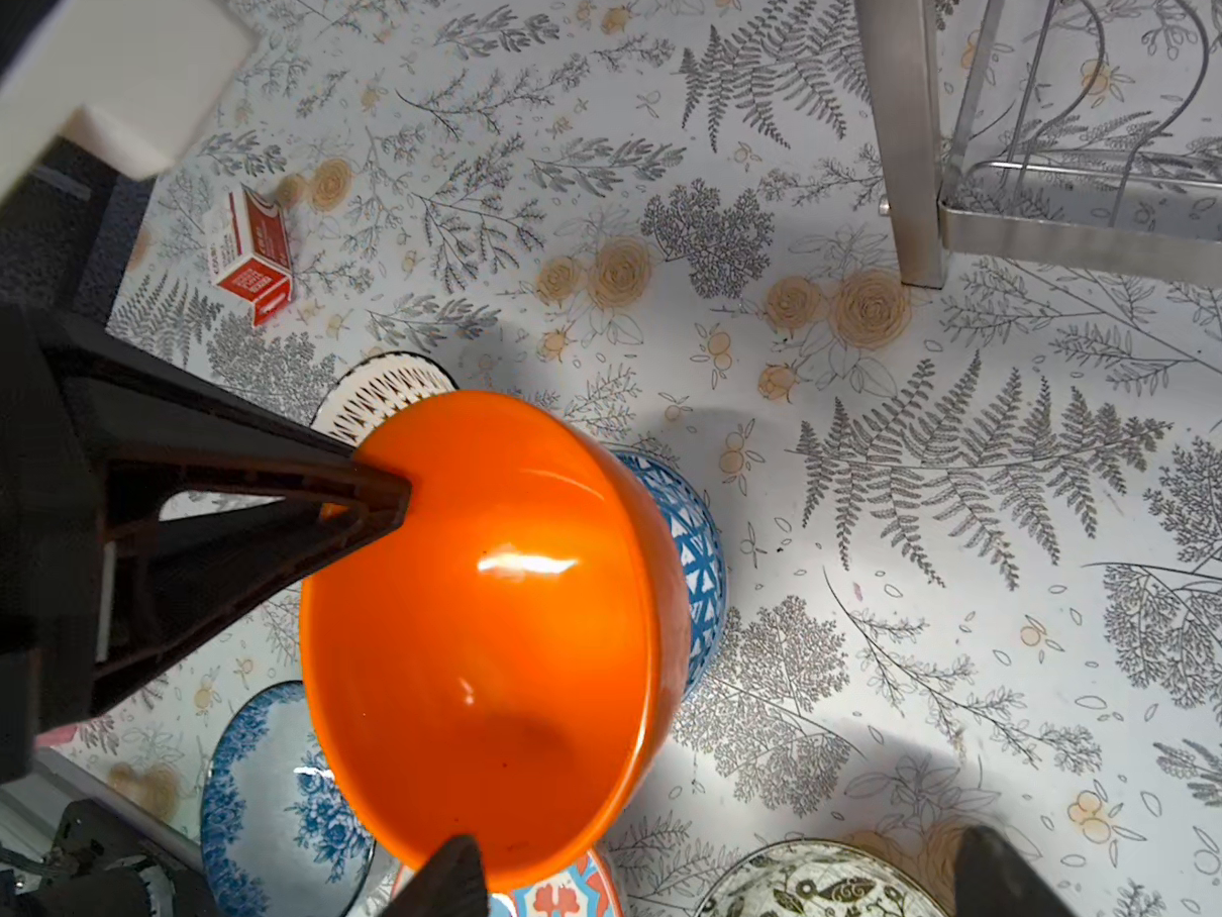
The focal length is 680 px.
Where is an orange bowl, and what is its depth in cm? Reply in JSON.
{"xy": [499, 635], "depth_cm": 20.2}
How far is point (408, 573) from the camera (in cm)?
19.8
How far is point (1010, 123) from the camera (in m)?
0.33
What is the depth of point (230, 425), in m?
0.15
